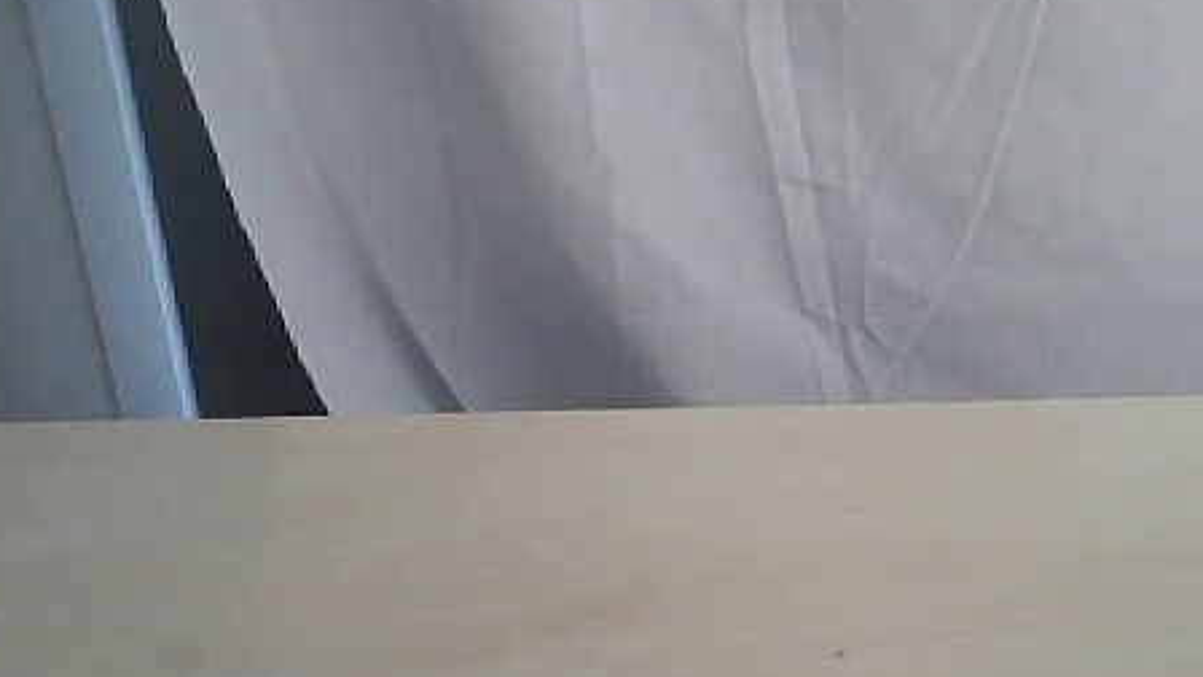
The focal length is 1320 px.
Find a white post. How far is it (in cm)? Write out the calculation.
Location: (95, 151)
Edge pixels: (54, 142), (138, 125)
Size in the image = √((138 - 54)² + (142 - 125)²) = 86 px
True size ≈ 6.3 cm
Depth = focal length × true size / size in the image = 1320 × 6.3 / 86 = 96.7 cm
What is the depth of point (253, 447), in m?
0.69
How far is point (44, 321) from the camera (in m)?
1.01
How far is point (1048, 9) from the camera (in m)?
0.75
